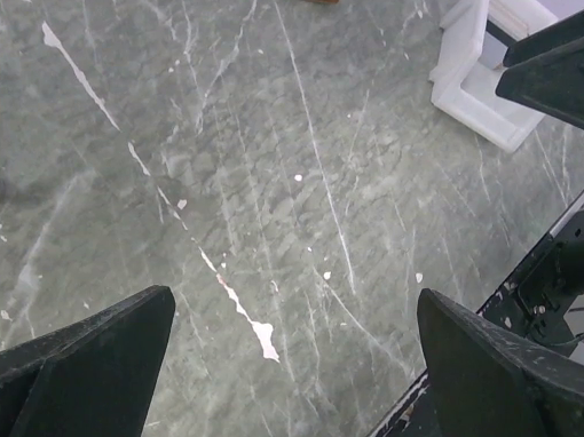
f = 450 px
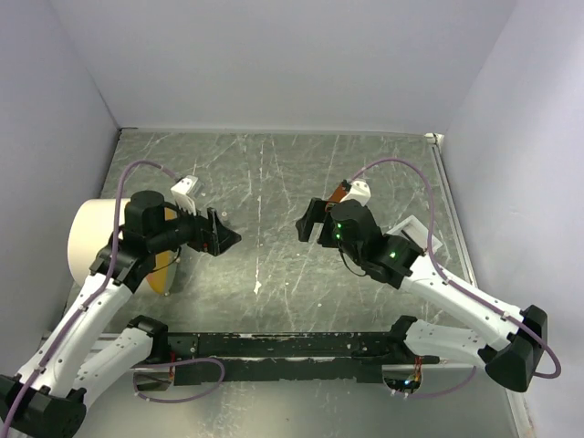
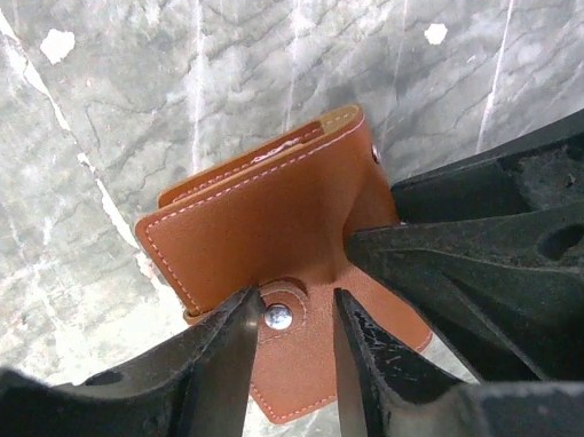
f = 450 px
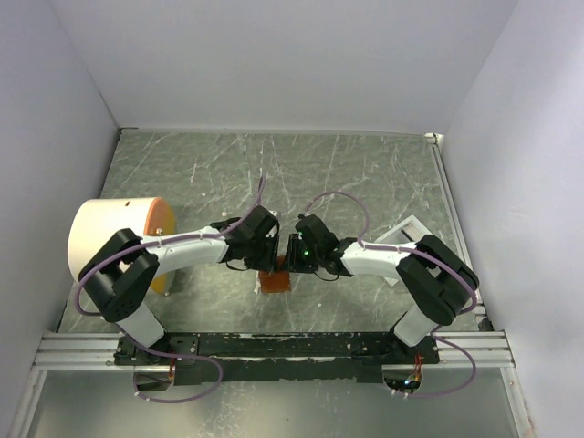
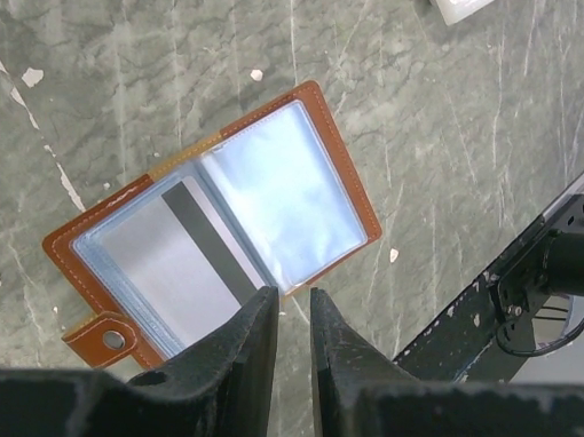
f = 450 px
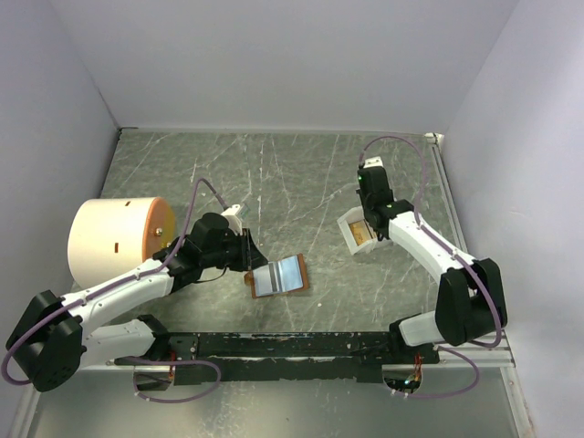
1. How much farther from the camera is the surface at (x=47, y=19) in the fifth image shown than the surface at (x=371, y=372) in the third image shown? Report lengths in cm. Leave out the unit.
12
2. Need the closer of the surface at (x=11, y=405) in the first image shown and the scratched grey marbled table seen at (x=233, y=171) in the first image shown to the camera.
surface at (x=11, y=405) in the first image shown
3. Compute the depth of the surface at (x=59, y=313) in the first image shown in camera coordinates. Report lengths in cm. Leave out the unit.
31
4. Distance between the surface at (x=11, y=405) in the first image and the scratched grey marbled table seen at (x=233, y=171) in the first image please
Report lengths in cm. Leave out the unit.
33
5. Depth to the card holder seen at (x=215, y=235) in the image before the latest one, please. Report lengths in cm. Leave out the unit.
23
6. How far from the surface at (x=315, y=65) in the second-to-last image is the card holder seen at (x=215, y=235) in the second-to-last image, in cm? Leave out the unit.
13
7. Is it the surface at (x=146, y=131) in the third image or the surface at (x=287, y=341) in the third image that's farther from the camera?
surface at (x=287, y=341) in the third image
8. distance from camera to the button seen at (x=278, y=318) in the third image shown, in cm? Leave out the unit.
15
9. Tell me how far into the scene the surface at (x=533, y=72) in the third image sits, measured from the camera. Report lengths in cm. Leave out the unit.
16
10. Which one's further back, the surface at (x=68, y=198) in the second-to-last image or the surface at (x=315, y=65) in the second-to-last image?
surface at (x=315, y=65) in the second-to-last image
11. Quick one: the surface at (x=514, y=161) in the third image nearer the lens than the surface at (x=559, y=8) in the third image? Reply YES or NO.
YES
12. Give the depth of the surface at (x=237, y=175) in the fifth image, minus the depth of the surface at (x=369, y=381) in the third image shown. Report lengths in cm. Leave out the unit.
16
